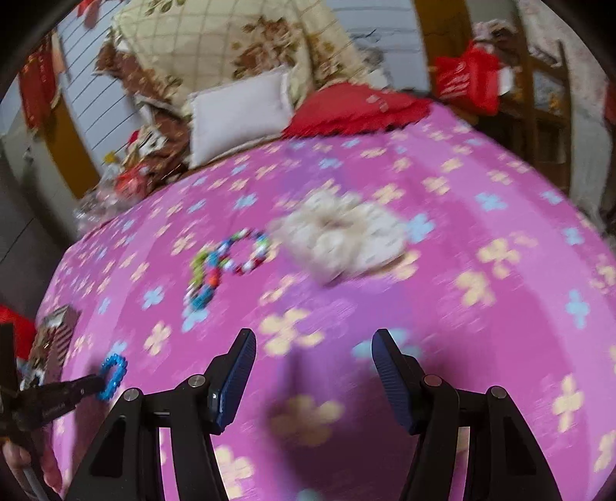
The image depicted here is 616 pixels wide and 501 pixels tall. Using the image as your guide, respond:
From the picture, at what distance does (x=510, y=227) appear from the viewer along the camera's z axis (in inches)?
7.46

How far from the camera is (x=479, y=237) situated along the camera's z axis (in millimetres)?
193

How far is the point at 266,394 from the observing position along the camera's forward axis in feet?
0.50

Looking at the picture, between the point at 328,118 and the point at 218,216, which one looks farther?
the point at 328,118

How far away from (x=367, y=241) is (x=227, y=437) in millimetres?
191

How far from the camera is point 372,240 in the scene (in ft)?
0.63

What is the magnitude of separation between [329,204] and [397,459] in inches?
8.97

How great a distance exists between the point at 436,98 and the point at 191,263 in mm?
1166

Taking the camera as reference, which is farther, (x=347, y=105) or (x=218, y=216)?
(x=347, y=105)

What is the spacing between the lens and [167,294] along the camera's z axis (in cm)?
25.5

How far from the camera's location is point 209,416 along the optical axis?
6.1 cm

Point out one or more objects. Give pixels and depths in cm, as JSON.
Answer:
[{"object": "bedspread", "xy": [462, 193], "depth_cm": 24.3}, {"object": "red cushion", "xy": [354, 108], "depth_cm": 44.5}]

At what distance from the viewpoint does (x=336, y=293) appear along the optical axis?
0.20 meters

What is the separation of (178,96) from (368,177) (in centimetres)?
92.2

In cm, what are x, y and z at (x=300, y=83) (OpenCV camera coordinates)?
(-3.6, -72.5, 68.8)

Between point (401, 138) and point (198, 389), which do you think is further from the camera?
point (401, 138)

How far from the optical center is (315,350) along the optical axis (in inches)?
6.62

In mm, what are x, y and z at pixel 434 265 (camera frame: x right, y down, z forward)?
(109, -7, 188)
